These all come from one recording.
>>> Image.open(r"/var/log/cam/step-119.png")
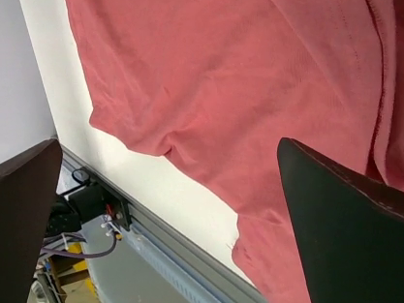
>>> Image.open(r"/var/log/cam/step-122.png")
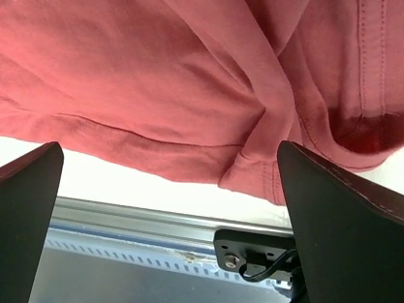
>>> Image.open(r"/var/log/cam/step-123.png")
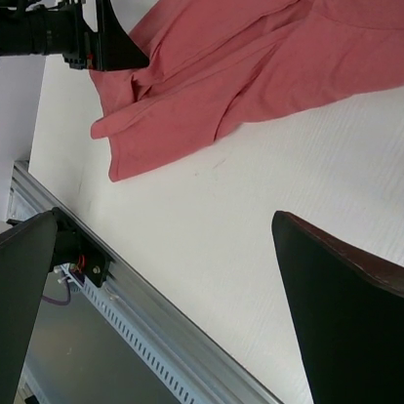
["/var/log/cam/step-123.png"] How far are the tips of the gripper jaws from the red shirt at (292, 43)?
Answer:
That's about 34.9cm.
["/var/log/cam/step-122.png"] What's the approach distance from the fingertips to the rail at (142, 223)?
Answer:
Approx. 6.1cm.
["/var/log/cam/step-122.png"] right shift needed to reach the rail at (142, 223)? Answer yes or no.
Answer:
no
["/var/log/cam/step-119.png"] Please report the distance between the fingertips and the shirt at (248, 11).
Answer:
Distance is 18.1cm.
